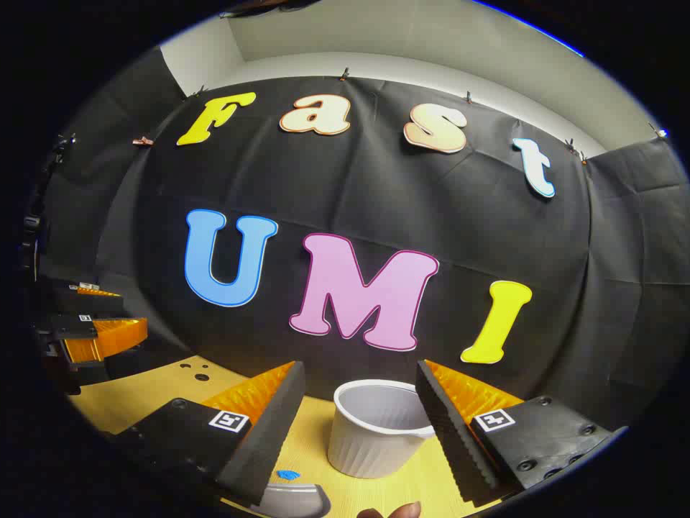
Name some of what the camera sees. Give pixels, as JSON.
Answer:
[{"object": "grey dustpan", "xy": [292, 498]}]

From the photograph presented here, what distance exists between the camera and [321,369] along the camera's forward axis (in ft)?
1.805

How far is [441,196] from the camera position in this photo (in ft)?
1.648

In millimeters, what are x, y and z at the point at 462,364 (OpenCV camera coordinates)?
(319, 329, 510)

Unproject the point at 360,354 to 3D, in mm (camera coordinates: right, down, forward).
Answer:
(37, 274, 537)

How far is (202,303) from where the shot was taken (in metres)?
0.568

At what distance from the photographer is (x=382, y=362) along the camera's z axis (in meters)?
0.533

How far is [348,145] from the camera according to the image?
0.519 meters

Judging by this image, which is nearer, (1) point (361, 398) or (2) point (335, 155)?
(1) point (361, 398)

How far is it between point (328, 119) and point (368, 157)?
0.619 ft

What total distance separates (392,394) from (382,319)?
20.4cm

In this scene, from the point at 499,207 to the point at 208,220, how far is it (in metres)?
0.784

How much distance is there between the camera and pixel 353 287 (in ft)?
1.722

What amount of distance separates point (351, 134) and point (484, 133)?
388 millimetres

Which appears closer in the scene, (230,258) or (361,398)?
(361,398)

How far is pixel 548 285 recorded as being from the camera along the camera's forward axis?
18.56 inches

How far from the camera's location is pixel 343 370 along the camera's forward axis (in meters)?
0.544
